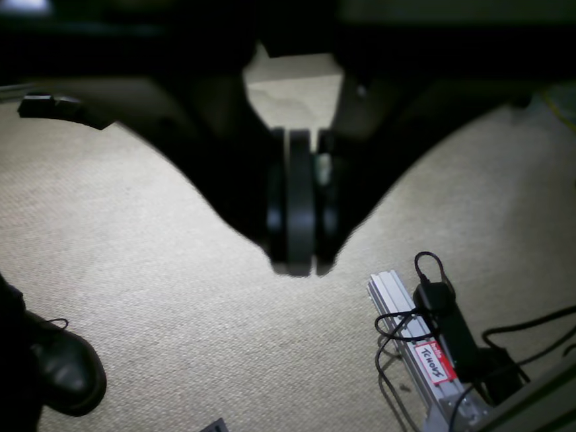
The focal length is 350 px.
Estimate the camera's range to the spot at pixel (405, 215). 104.5 centimetres
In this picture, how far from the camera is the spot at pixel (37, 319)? 71.8 centimetres
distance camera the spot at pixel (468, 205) 108.9 centimetres
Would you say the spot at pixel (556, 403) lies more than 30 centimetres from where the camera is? yep
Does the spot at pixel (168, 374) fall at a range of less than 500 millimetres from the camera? nope
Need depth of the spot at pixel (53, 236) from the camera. 96.0 centimetres
